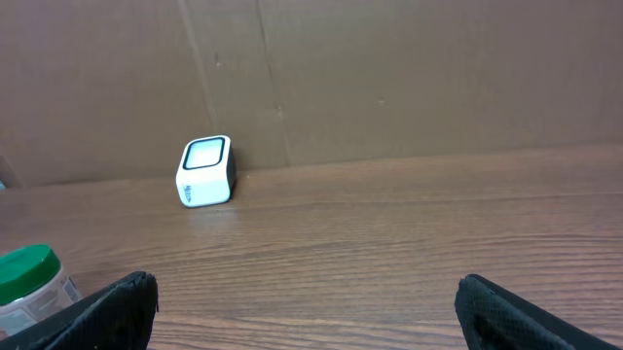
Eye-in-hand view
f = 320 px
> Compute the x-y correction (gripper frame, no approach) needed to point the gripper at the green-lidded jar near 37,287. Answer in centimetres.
27.5 left, 16.5 down
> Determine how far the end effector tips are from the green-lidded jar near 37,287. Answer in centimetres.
36.1
